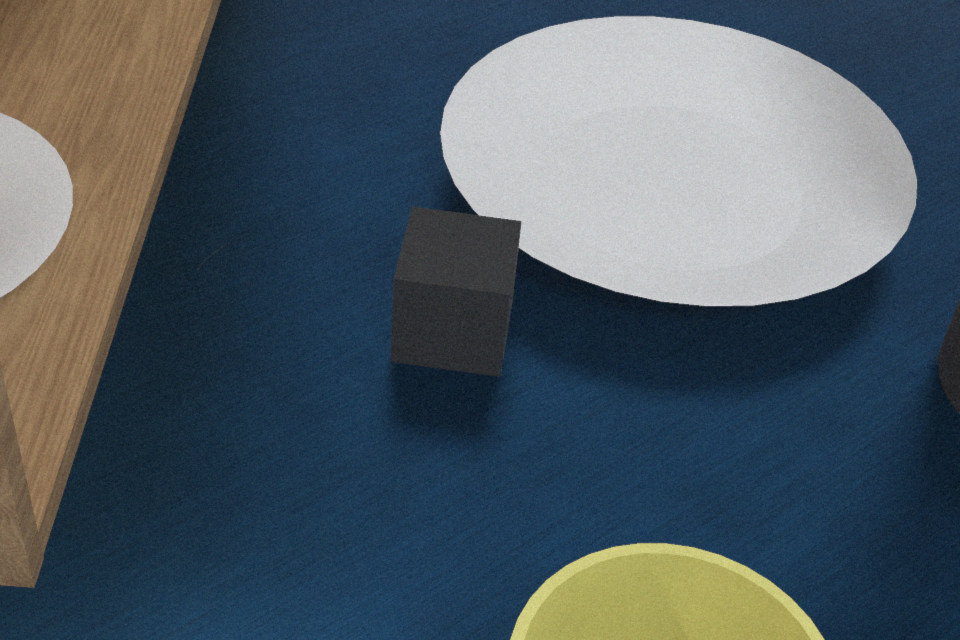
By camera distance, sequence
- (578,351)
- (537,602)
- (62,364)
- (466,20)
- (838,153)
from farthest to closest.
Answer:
(466,20), (838,153), (578,351), (62,364), (537,602)

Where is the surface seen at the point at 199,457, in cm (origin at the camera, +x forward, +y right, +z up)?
(49.3, -9.5, -4.7)

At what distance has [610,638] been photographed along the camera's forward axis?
1.220ft

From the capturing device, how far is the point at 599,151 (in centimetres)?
62.8

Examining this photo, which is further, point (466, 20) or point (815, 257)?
point (466, 20)

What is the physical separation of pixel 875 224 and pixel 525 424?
17.3cm

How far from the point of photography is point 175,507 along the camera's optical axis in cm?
47.7

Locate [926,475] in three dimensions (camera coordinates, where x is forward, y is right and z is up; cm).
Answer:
(51.0, 15.6, -5.4)

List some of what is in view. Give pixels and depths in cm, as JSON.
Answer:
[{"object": "plate", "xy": [680, 160], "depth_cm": 62.7}]

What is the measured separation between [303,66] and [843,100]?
9.54 inches

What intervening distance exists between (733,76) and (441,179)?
14.8 centimetres

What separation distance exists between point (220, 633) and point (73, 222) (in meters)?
0.19

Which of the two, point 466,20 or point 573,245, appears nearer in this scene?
point 573,245

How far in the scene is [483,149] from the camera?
604 mm

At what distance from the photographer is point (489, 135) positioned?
61.3 cm

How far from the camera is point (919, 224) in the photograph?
0.61 meters

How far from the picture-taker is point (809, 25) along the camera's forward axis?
0.72m

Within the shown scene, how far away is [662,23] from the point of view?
67.0 centimetres
